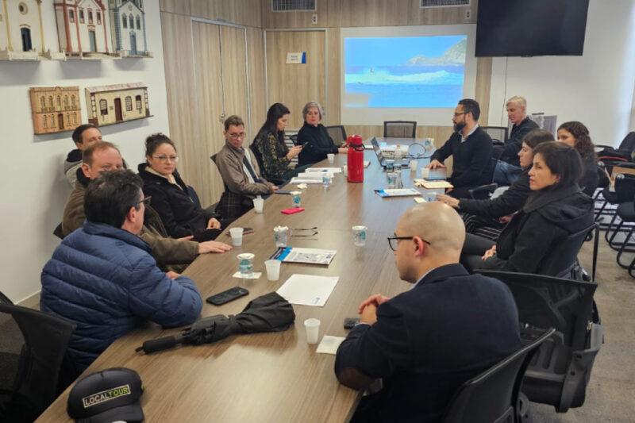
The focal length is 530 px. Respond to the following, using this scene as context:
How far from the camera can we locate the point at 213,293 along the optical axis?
237cm

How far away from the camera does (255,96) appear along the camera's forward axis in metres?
8.42

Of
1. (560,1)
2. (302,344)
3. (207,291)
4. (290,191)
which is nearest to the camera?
(302,344)

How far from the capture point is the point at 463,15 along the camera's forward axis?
7969 mm

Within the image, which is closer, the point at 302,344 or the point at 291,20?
the point at 302,344

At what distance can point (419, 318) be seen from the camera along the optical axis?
143cm

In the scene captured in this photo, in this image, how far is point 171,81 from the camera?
6043 millimetres

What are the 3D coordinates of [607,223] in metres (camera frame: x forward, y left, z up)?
(6.07, -3.32, -0.14)

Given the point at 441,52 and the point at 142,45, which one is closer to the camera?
the point at 142,45

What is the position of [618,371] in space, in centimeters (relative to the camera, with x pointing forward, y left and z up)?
(318, -180, -96)

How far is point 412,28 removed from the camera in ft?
26.9

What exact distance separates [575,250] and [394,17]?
649cm

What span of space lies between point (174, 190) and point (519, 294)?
2.37 meters

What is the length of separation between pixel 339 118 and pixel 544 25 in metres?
3.31

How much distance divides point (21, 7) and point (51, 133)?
0.94 metres

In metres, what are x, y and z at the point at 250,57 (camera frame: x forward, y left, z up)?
(8.17, 1.03, 2.37)

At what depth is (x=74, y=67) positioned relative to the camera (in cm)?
448

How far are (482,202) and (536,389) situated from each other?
1.89 metres

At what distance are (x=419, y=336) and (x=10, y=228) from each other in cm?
356

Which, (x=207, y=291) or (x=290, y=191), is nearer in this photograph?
(x=207, y=291)

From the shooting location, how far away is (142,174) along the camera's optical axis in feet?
11.4

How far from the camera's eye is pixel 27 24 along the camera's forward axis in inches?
153

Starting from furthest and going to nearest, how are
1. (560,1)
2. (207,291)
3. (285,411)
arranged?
(560,1) → (207,291) → (285,411)
